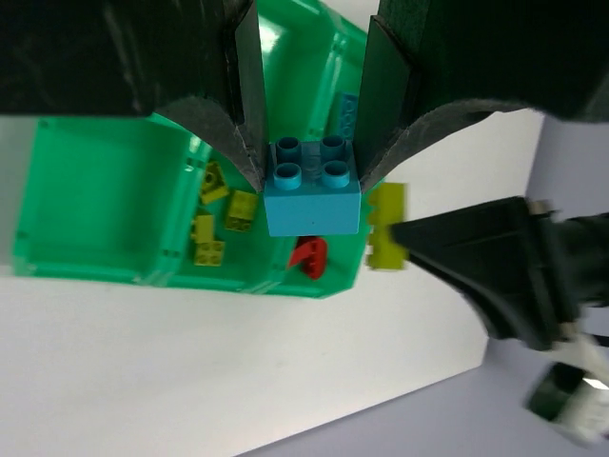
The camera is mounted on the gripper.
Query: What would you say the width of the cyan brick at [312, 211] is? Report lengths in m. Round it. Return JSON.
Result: {"estimate_m": 0.03}
